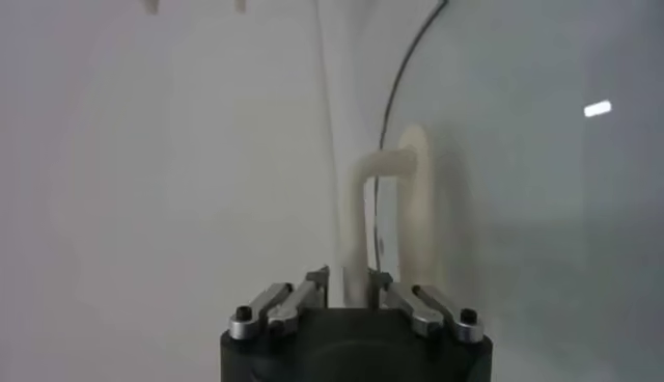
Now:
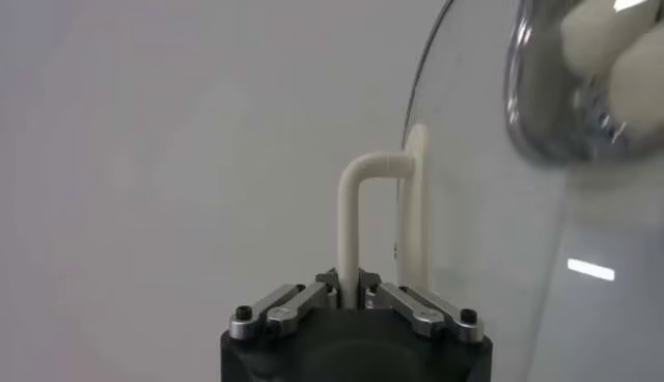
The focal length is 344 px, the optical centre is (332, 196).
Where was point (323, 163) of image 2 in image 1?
[54, 129]
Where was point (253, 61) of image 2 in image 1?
out of view
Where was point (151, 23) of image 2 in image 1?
out of view
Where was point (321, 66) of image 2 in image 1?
[23, 26]
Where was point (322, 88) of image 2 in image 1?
[31, 49]
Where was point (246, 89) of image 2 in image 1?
out of view
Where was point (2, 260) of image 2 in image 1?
out of view
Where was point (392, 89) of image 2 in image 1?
[117, 36]
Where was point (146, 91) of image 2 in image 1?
out of view
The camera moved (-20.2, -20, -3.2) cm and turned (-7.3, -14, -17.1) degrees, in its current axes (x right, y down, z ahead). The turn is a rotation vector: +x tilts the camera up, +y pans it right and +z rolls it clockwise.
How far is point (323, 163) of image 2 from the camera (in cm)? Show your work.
Same point in image 1: (54, 129)
Lens distortion: small
Without the rotation = (54, 129) rotated by (7.3, 14, 17.1) degrees = (196, 35)
Parallax in y = 35 - 163 = -128 px
Pixels from centre = 35 - 196 = -161 px
Depth = (focal length * move down - pixels from centre * move ahead) / parallax = (344 * (-20) - (-161) * (-3.2)) / (-128) = (-6880 - 515.2) / (-128) = -7395.2 / (-128) = 57.8 cm
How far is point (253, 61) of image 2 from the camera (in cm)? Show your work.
Same point in image 1: out of view, so can't triangulate
Estimated depth: about 57.4 cm
